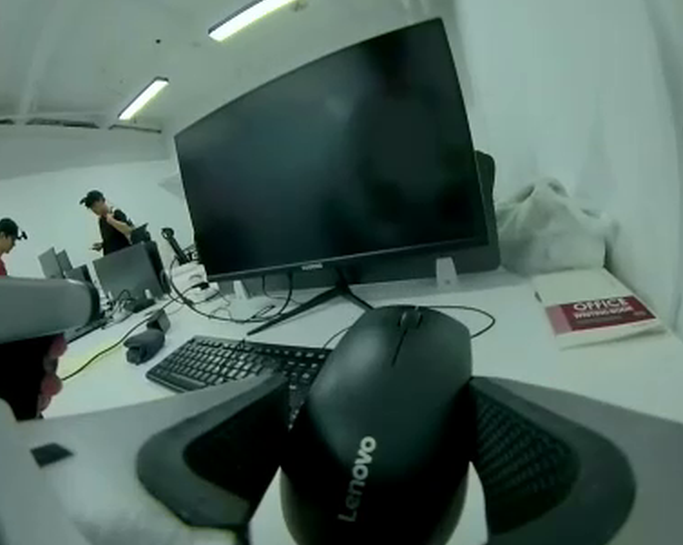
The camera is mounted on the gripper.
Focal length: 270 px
> Would you say the keyboard at 229,361 sits under 0.6 m away from the camera?
Yes
> Could you check which is nearer to the camera, the mouse at 383,430 or the spot at pixel 410,40?
The nearer one is the mouse at 383,430.
> Tell me: the spot at pixel 361,480 or the spot at pixel 524,133, which is nearer the camera?
The spot at pixel 361,480 is nearer.
> Estimate the real-world distance between the spot at pixel 384,71 and the spot at pixel 509,245. Measure in m.
My estimate is 0.386 m.
> What distance is the spot at pixel 509,245 from the camera at? Measure in m.
Estimated at 0.463 m.
> Find the distance between the spot at pixel 384,71 and the camera. Measure in m.
I'd say 0.340 m.
> Give me the depth of the spot at pixel 229,272. Measure in m.
Estimated at 0.602 m.
> Is the gap between the camera and the spot at pixel 357,372 smaller than 0.2 m?
Yes
